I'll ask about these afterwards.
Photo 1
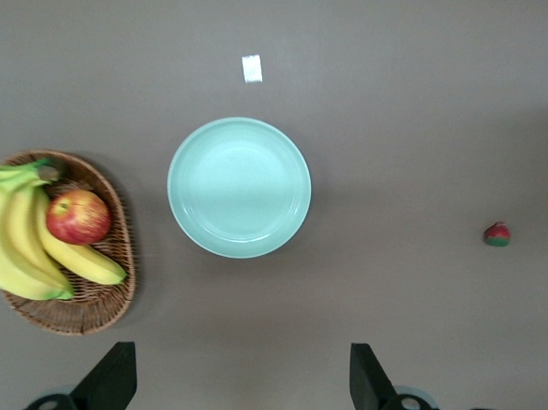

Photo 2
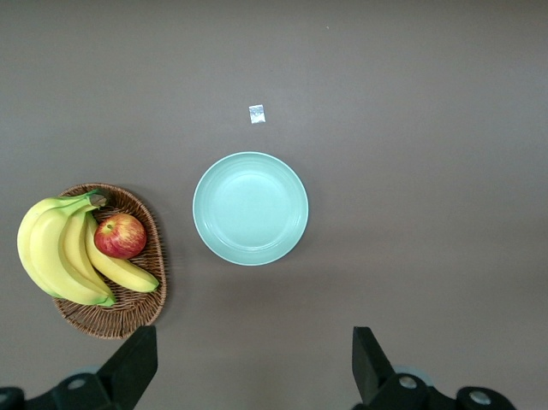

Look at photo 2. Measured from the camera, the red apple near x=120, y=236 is 52.8 centimetres away.
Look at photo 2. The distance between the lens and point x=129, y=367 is 12.3 centimetres.
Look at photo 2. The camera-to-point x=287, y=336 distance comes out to 62.6 centimetres.
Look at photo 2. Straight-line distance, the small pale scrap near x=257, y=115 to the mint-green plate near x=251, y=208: 16.3 centimetres.
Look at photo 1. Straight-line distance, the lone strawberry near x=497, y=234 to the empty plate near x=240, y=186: 38.0 centimetres.
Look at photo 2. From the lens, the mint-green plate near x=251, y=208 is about 59.0 centimetres away.
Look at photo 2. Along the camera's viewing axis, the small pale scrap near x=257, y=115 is 57.4 centimetres out.
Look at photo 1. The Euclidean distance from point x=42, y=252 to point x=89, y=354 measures 20.7 centimetres.
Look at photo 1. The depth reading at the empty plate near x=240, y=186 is 52.3 centimetres.
